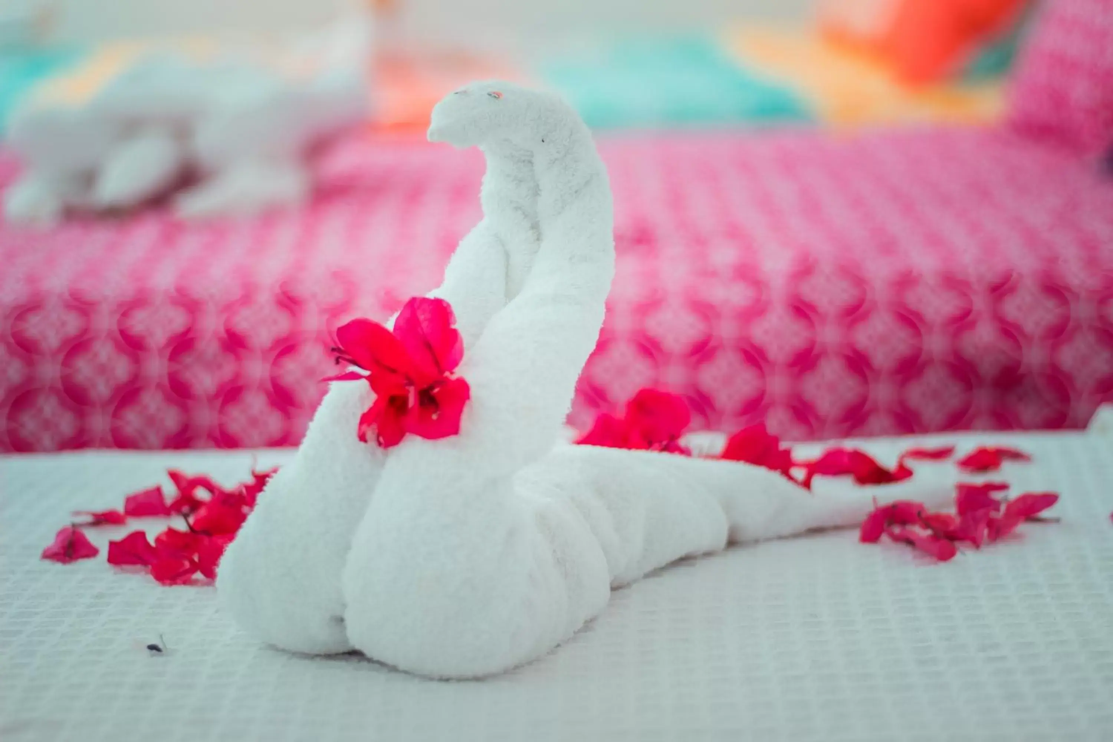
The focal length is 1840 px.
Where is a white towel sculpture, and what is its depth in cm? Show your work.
Pixel: (506, 472)
Edge pixels: (384, 661), (607, 183)
Apparent size = √((607 − 384)² + (661 − 183)²) = 527 px
True size ≈ 33.5 cm
Distance from the camera = focal length × true size ÷ apparent size = 1840 × 33.5 ÷ 527 = 117.0 cm
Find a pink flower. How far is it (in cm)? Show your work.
Pixel: (407, 371)
Edge pixels: (402, 307), (416, 435)
Apparent size = √((416 − 402)² + (435 − 307)²) = 129 px
True size ≈ 7.9 cm
Distance from the camera = focal length × true size ÷ apparent size = 1840 × 7.9 ÷ 129 = 112.7 cm
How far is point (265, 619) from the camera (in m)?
1.17
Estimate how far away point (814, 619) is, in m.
1.24
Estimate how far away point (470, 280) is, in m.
1.22
